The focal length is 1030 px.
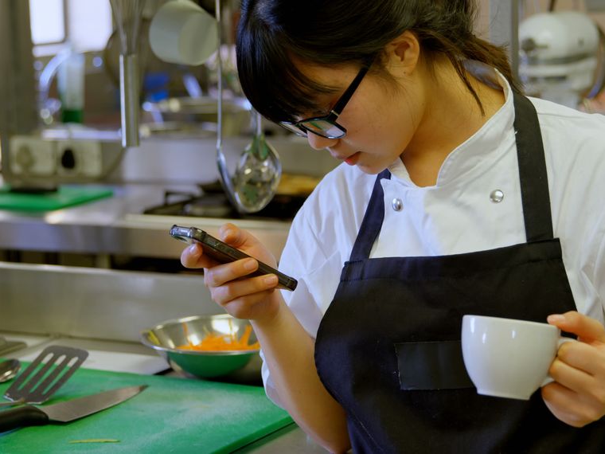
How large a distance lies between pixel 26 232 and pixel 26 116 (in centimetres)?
70

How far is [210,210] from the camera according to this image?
2495mm

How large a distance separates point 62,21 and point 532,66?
305 centimetres

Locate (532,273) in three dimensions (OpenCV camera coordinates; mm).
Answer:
(247, 50, 1103)

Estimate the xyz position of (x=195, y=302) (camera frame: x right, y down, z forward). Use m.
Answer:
(-0.20, 0.14, 1.88)

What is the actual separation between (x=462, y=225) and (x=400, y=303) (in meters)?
0.11

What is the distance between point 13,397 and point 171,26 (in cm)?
65

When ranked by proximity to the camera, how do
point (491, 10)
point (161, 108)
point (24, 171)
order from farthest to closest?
point (161, 108), point (24, 171), point (491, 10)

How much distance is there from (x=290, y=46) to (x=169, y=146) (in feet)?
6.44

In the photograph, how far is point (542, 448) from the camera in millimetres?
1112

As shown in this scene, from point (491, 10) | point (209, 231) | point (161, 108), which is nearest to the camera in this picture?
point (491, 10)

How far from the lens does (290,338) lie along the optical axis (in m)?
1.24

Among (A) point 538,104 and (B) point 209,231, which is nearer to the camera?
(A) point 538,104

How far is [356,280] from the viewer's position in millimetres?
1203

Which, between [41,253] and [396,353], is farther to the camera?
[41,253]

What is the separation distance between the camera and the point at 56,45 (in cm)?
503

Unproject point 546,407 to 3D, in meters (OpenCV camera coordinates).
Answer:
(0.26, 0.20, 1.11)

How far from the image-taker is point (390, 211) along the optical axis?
121 cm

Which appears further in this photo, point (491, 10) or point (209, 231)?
point (209, 231)

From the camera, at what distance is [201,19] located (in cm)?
173

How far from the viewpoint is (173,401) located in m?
1.51

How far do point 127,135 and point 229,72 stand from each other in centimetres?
214

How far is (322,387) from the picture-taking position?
1272 millimetres
